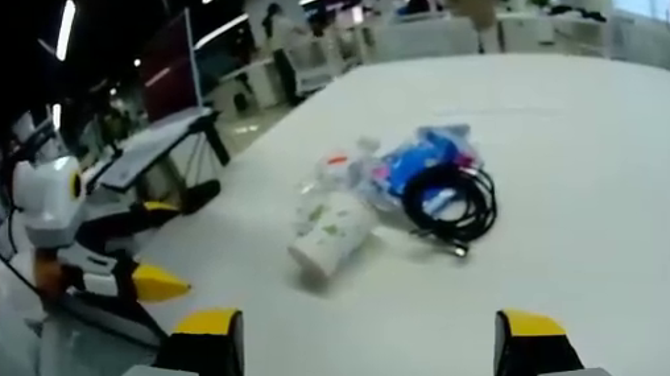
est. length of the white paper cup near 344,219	9.1 cm.
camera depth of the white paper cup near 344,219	27.5 cm.
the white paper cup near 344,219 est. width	5.6 cm.
